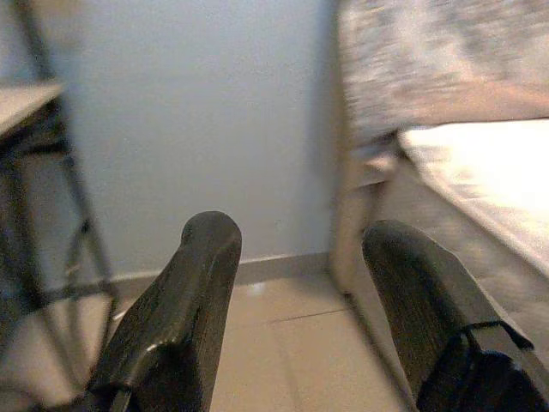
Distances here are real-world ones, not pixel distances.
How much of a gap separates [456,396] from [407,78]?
80.1 cm

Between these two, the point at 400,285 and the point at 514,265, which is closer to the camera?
the point at 400,285

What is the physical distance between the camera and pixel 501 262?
541 millimetres

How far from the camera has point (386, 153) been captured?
0.827 m

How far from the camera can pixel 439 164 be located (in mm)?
707

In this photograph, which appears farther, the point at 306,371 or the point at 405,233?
the point at 306,371

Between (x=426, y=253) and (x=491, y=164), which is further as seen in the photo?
(x=491, y=164)

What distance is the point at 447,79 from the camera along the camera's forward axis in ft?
2.558

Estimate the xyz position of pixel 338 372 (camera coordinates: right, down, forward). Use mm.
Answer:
(156, 430, 894)

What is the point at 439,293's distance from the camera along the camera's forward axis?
6.7 cm

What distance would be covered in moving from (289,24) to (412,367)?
915 millimetres

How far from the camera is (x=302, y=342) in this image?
0.966 m

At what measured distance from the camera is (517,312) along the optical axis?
1.697ft

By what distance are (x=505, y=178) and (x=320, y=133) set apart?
50.6 cm

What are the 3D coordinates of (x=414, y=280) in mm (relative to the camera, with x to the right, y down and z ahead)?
(29, 16, 75)

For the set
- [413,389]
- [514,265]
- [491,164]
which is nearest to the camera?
[413,389]

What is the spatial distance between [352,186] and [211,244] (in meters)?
0.864

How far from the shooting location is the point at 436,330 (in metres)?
0.066

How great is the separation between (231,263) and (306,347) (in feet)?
3.108

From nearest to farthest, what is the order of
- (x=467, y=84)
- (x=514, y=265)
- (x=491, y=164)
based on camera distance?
(x=514, y=265), (x=491, y=164), (x=467, y=84)

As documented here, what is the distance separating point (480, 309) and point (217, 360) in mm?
56

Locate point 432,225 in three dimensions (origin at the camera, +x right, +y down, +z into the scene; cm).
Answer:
(30.8, 4.0, 69.1)

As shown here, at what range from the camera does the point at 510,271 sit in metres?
0.527
